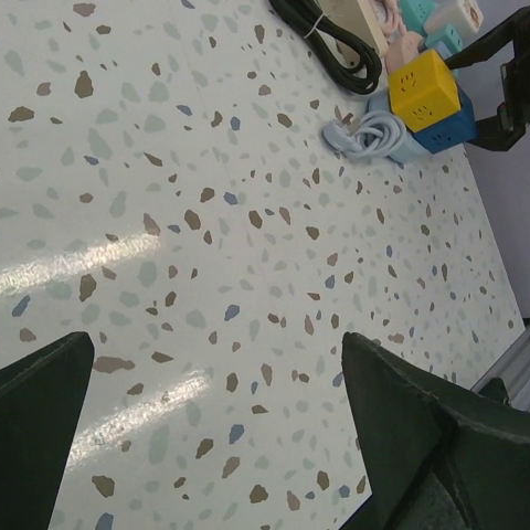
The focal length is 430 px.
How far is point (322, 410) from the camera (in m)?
0.426
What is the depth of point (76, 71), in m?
0.341
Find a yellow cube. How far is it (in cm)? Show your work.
Location: (424, 96)
Edges: (392, 109), (452, 75)
Apparent size = sqrt((452 - 392)^2 + (109 - 75)^2) = 69 px
True size: about 7.8 cm
Distance from the camera = focal length * true size / apparent size = 430 * 7.8 / 69 = 48.6 cm
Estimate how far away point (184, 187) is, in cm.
38.1
